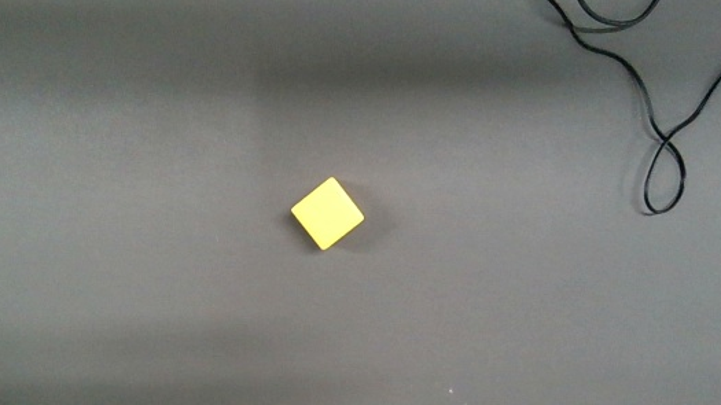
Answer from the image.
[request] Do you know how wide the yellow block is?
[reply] 2.0 inches
